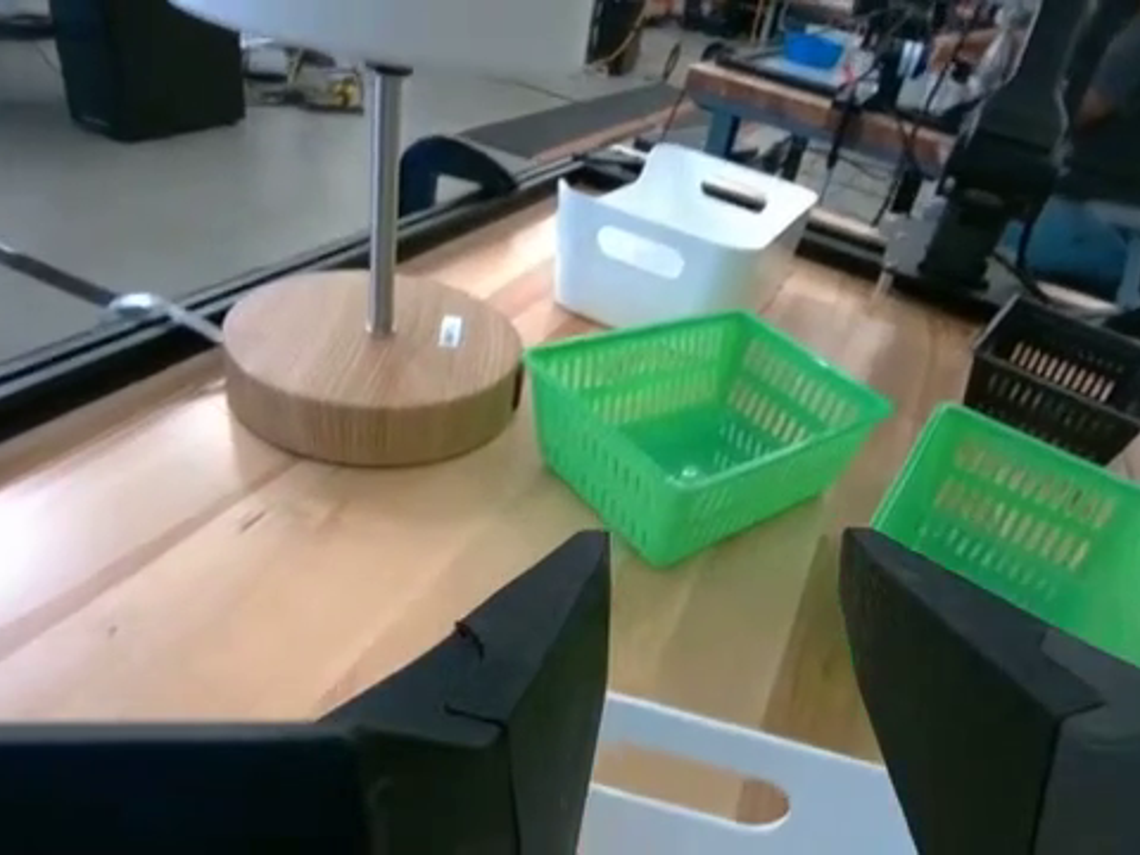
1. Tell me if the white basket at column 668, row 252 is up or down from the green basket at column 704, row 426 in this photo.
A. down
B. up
B
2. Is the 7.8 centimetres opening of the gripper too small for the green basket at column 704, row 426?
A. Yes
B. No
A
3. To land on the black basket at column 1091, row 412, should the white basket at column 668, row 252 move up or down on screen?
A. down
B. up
A
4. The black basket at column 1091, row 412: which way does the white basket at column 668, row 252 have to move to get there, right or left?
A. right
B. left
A
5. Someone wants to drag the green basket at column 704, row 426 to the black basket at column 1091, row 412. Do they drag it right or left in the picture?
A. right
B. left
A
